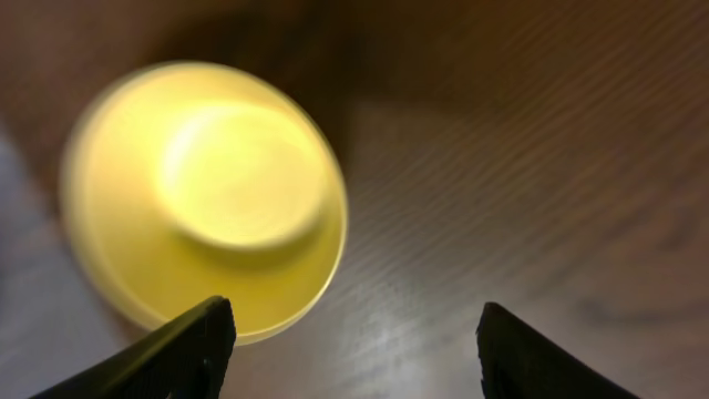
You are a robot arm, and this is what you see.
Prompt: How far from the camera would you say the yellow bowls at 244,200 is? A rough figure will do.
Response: Roughly 7 inches.

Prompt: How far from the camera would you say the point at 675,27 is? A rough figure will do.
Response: Roughly 6 inches.

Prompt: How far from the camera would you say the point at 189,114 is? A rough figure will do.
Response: Roughly 7 inches.

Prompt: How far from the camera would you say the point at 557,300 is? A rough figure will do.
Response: Roughly 7 inches.

